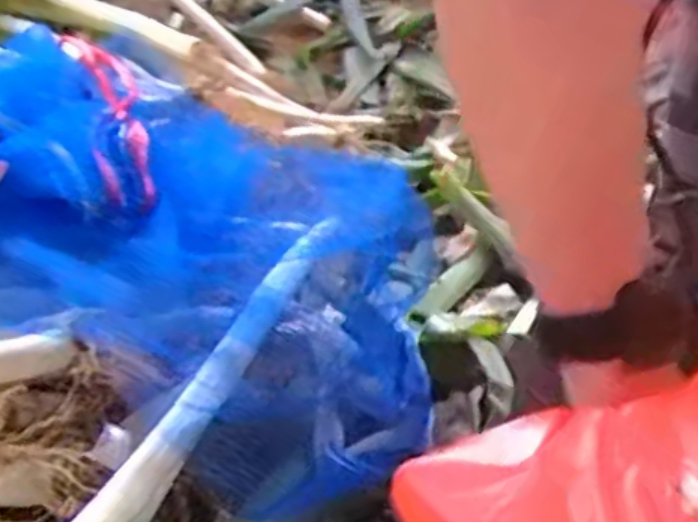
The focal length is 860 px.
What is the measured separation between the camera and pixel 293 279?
1.768 feet

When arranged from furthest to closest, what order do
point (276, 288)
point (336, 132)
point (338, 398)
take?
point (336, 132)
point (338, 398)
point (276, 288)

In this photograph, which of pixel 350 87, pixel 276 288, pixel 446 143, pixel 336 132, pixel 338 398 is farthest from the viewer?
pixel 350 87

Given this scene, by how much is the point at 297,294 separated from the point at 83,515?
0.188 m

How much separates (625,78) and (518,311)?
394mm

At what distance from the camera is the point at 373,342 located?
60.9 cm

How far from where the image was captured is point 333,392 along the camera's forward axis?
58.8 cm

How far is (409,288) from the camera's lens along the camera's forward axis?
717 mm

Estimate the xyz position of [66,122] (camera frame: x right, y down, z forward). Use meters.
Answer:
(-0.200, -0.099, 0.605)

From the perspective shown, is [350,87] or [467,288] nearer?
[467,288]

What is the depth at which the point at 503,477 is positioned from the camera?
0.287 metres

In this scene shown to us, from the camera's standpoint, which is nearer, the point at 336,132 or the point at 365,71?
the point at 336,132

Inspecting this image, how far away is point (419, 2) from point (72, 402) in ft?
2.891

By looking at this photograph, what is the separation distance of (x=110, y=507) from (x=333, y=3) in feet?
3.027

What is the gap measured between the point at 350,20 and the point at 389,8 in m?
0.059

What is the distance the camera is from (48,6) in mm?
1141

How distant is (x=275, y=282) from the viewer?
52.7 cm

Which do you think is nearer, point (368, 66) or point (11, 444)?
point (11, 444)

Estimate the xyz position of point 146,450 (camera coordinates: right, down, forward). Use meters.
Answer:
(-0.104, 0.097, 0.451)

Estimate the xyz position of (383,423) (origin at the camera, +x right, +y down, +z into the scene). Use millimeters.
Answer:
(24, 113, 611)

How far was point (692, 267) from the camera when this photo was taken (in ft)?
1.205

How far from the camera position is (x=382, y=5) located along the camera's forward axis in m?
1.214

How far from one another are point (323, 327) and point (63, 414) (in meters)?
0.176
